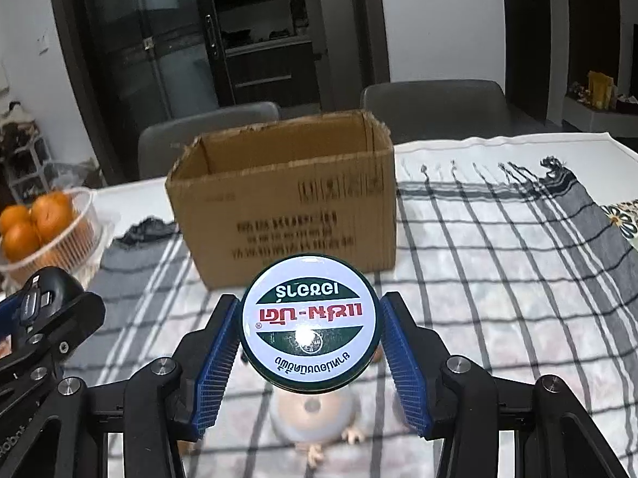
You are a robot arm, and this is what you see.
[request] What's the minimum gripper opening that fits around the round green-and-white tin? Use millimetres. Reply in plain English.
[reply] I'd put it at 45 mm.
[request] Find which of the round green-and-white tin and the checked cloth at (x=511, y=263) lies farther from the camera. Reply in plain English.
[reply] The checked cloth is the farther one.
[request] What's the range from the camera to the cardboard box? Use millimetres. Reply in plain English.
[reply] Close to 317 mm.
